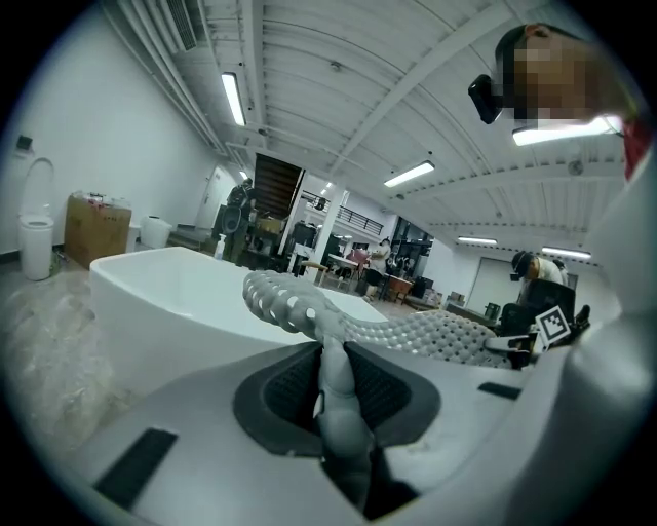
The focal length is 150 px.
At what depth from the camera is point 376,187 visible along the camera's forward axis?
379.5 centimetres

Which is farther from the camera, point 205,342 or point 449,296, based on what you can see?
point 449,296

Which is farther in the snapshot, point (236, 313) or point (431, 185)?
point (431, 185)

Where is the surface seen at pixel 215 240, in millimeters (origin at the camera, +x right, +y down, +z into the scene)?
(-2681, -524, 3099)

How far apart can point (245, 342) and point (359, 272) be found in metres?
4.126

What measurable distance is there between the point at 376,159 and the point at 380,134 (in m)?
0.723

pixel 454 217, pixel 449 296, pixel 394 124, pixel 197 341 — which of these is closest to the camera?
pixel 197 341

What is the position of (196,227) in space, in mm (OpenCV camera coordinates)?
(-3886, -1043, 3618)

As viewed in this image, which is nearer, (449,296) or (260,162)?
(260,162)

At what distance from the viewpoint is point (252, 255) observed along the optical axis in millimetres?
3182

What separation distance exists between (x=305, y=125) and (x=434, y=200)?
3279mm

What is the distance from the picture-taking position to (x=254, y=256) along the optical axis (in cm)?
320.3

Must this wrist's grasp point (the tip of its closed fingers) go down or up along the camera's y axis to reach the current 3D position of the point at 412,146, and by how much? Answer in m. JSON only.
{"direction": "up", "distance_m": 1.933}

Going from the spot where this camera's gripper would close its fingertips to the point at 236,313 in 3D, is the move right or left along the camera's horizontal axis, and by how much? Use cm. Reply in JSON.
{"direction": "left", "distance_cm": 32.7}

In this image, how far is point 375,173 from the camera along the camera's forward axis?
312.9 centimetres

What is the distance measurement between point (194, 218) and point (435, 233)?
7417 mm

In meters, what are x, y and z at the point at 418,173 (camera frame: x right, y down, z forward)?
(1.436, -1.480, 2.126)

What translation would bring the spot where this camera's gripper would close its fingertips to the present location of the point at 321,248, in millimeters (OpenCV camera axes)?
(-215, -421, 3577)

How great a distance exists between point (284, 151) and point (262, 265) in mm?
2781

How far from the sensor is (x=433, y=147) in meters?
1.768

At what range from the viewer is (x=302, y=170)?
3813mm

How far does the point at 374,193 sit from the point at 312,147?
2007mm

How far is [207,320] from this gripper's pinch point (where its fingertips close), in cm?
45.6

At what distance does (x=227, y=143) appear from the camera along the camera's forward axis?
2711 millimetres

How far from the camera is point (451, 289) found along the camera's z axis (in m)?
4.835

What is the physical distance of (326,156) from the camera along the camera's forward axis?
10.187 feet

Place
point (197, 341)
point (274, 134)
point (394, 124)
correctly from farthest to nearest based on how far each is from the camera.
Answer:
1. point (274, 134)
2. point (394, 124)
3. point (197, 341)
